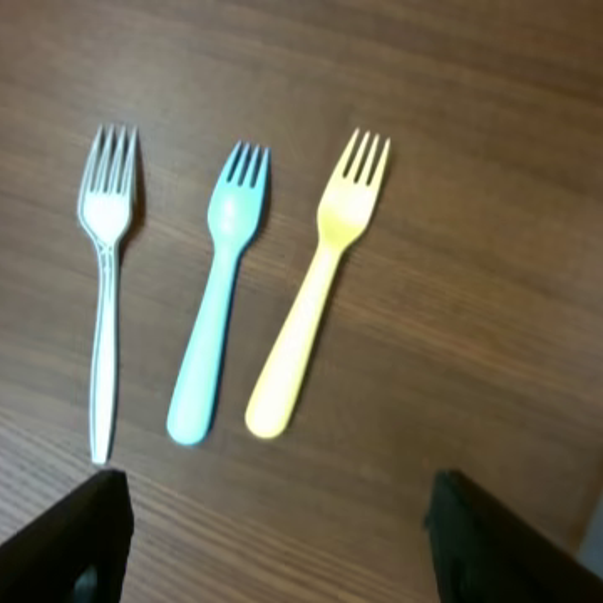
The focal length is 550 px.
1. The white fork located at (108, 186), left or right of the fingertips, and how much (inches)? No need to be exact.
left 4
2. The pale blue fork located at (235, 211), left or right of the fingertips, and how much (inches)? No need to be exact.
left 1
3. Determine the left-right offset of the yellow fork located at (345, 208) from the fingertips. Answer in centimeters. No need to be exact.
right 3
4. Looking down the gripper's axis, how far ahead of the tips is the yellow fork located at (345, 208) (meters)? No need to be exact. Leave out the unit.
0.20
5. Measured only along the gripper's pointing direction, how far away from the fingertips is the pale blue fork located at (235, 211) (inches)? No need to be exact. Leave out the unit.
8
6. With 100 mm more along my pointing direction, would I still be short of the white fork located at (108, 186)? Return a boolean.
True
